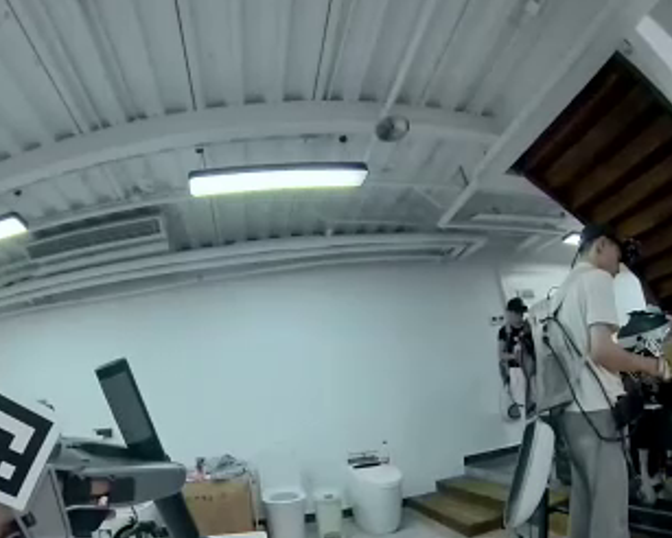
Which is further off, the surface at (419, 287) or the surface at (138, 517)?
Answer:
The surface at (419, 287)
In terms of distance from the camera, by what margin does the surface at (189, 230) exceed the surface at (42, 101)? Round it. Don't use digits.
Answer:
Two hundred thirty-nine centimetres
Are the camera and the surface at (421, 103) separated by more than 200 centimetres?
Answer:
Yes
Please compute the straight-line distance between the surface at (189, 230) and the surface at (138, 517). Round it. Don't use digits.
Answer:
Three hundred eighty-one centimetres
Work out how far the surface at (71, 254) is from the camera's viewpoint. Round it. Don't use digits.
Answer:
Three hundred thirty-eight centimetres
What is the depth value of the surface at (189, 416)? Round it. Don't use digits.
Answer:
Three hundred seventy-eight centimetres
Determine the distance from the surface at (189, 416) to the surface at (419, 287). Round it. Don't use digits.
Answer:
Four hundred five centimetres
